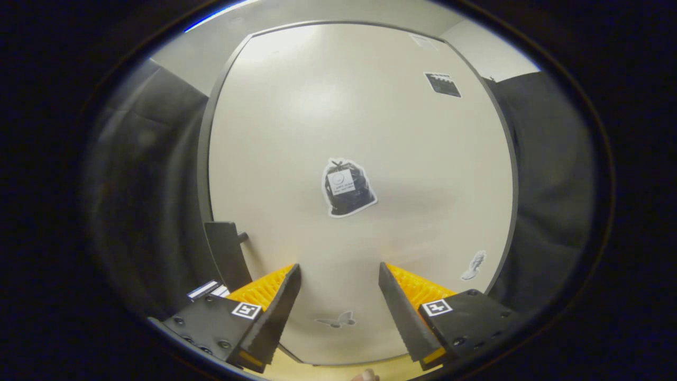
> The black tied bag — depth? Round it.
around 14 centimeters
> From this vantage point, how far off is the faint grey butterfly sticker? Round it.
around 15 centimeters
